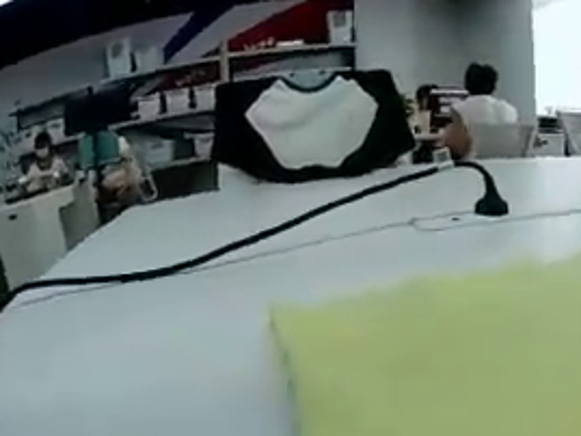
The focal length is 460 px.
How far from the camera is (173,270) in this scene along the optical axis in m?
0.405

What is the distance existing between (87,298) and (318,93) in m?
0.868

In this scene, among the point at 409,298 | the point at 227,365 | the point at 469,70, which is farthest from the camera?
the point at 469,70

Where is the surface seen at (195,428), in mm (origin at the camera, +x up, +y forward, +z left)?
(-84, 172, 44)

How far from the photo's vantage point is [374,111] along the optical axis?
3.609 feet

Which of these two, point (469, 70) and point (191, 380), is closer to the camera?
point (191, 380)

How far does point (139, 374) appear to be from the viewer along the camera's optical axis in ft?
0.746

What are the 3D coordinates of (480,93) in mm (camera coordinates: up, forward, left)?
(838, 2670, -1162)

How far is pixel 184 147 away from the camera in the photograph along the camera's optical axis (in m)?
5.124

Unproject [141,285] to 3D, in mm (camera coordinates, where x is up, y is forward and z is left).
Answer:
(-54, 387, 134)

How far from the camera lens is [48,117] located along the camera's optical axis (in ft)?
16.533

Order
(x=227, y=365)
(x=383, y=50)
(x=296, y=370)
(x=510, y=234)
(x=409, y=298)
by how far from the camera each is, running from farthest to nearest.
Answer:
(x=383, y=50)
(x=510, y=234)
(x=409, y=298)
(x=227, y=365)
(x=296, y=370)

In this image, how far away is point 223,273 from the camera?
0.384 metres

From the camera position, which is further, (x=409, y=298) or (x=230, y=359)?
(x=409, y=298)

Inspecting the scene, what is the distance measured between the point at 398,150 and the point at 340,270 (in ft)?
2.563

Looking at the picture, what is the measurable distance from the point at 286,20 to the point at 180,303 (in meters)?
5.339

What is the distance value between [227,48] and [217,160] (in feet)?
14.856

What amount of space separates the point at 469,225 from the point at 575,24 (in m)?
3.830

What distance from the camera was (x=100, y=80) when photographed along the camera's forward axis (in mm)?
4928

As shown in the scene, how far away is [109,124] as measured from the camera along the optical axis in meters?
3.482

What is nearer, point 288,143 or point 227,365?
point 227,365

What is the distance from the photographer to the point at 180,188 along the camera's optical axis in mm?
5196

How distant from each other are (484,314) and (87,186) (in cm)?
415.7
